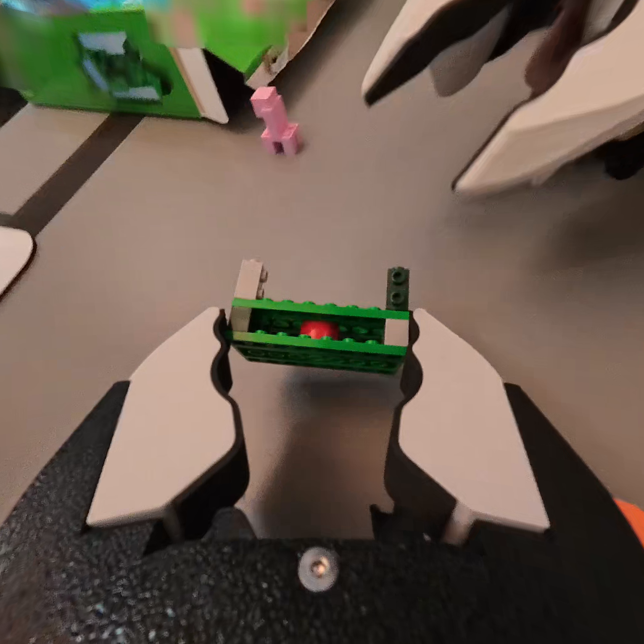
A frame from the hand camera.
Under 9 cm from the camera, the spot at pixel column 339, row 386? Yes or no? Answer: No
